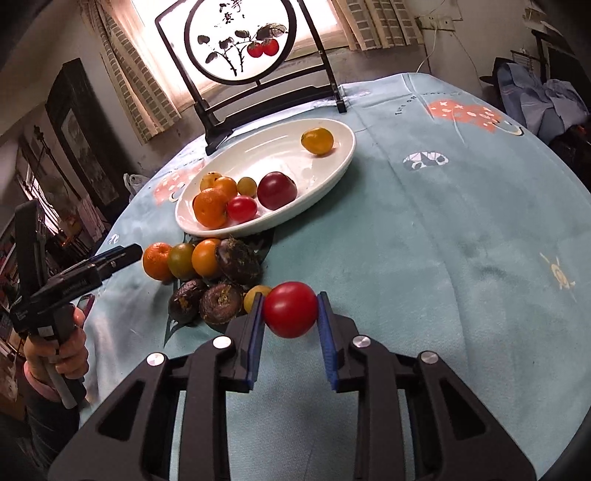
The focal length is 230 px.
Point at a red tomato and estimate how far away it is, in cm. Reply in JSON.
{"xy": [290, 308], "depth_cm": 10.5}
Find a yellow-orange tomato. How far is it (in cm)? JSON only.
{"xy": [317, 141], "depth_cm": 26.7}
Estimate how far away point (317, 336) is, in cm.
13.8
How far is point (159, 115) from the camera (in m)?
1.00
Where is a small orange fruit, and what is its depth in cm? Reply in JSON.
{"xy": [154, 259], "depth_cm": 21.9}
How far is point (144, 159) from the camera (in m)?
1.35
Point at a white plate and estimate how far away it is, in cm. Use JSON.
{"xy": [276, 147], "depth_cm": 35.6}
